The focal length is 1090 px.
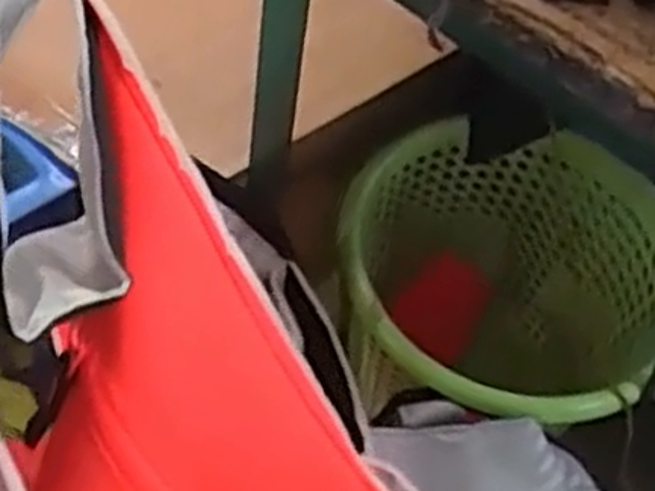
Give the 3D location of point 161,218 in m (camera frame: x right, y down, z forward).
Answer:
(-0.052, -0.008, 0.335)

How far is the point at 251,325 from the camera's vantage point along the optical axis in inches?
13.51

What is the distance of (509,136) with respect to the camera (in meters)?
0.823

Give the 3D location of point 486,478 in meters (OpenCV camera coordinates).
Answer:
(0.097, 0.144, 0.687)

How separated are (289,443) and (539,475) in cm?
39.3

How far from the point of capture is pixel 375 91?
2.599 ft

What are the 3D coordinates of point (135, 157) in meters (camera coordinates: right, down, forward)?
(-0.059, -0.027, 0.330)

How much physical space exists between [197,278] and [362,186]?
0.580 meters

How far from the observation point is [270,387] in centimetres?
35.0

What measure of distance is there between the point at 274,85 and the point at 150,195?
0.315 metres

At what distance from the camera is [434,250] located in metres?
1.091

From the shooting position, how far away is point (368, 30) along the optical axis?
29.86 inches

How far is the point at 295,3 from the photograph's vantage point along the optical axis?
0.573 metres

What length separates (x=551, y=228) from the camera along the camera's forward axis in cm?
98.9

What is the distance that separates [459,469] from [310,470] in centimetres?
33.6

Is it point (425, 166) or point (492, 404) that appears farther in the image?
point (425, 166)

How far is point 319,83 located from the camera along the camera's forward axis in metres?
0.810

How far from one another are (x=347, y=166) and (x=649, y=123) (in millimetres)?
499

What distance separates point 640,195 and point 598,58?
507mm
